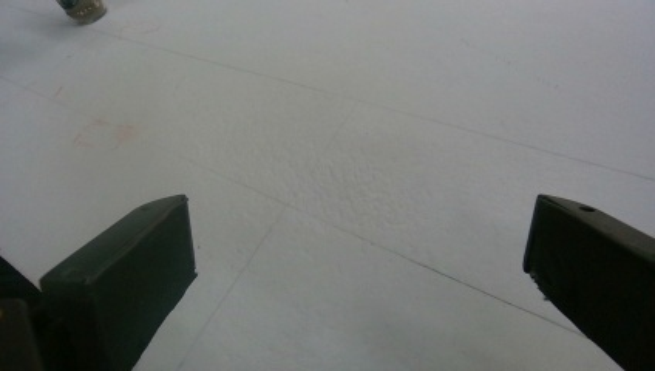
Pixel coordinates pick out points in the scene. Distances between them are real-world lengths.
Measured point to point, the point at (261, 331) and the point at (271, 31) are two hundred fifty-three millimetres apart.
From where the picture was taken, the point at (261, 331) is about one hundred sixty-two millimetres away.
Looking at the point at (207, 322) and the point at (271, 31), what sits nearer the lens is the point at (207, 322).
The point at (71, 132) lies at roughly two hundred sixty-eight millimetres from the camera.
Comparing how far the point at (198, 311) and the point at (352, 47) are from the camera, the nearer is the point at (198, 311).
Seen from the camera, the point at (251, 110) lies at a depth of two hundred forty-nine millimetres.
